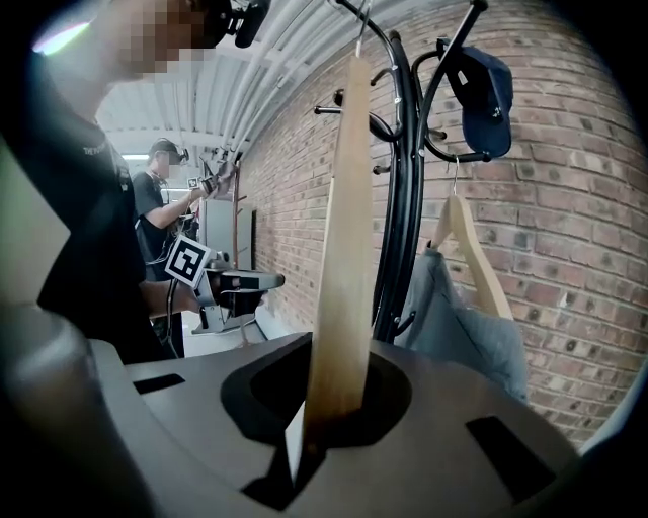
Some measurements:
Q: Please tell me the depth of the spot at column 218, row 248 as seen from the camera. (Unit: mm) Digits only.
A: 1402
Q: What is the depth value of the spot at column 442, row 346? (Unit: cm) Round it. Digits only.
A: 13
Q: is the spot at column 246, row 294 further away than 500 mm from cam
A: no
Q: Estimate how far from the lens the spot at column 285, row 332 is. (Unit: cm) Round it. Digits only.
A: 127
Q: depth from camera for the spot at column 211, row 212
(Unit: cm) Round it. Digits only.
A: 132
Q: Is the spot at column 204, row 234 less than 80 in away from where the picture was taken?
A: yes
